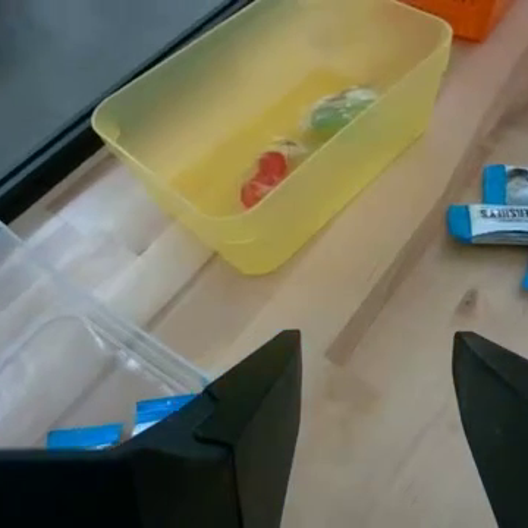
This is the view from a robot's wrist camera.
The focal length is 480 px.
Depth aside, aligning with the yellow tub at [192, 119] needs a move of 10.6cm left and 4.1cm up.
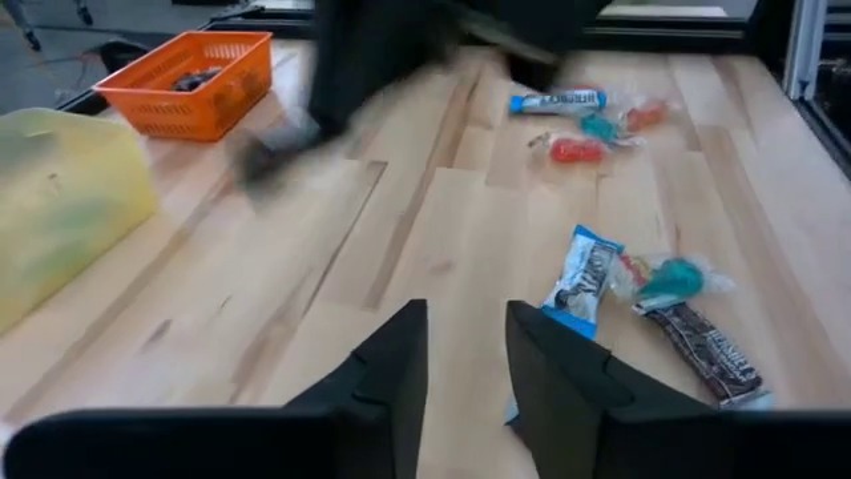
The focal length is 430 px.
Depth aside, aligning with the dark brown candy bar at [722, 366] needs a move of 13.8cm right and 7.6cm down.
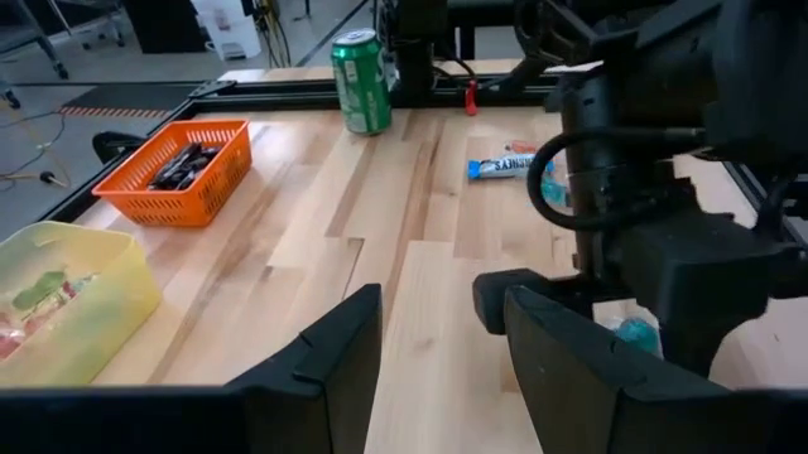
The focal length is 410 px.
Depth aside, aligning with the yellow tub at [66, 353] needs a move of 25.5cm left and 12.6cm down.
